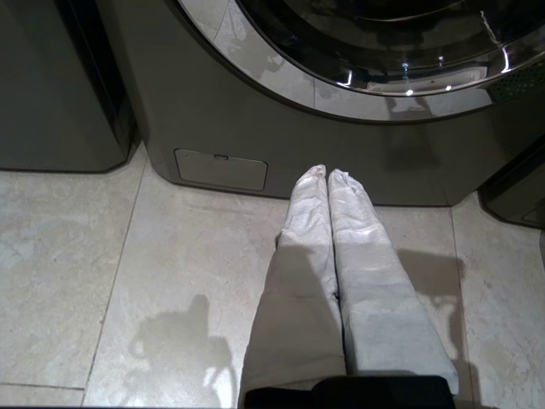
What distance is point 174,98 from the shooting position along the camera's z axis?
0.557 meters

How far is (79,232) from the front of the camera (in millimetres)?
747

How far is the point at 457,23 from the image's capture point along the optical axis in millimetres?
433

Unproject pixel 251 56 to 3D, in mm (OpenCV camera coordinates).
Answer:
(-24, -172, 460)

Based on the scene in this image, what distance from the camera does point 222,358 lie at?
68.1 centimetres

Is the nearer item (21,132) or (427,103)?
(427,103)

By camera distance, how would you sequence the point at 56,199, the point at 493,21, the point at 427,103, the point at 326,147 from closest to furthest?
the point at 493,21 → the point at 427,103 → the point at 326,147 → the point at 56,199

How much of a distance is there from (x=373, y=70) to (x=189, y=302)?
19.55 inches

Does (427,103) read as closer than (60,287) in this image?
Yes

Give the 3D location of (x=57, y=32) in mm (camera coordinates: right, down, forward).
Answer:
(-267, -214, 502)

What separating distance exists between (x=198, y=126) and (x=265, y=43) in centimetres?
20.8

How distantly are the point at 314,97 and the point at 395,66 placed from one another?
0.107m

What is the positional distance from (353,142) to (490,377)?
0.508 meters

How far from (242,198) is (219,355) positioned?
304 millimetres

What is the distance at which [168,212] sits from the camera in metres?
0.781

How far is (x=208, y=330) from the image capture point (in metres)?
0.698

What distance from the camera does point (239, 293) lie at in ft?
2.394

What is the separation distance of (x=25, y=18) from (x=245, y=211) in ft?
1.520

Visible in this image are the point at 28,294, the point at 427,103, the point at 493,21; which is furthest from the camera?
the point at 28,294

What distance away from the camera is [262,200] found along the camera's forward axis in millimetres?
812

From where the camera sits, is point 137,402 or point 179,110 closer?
point 179,110

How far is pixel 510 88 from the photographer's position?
0.489 meters

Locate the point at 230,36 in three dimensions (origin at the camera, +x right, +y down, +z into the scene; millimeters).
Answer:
(-46, -185, 436)
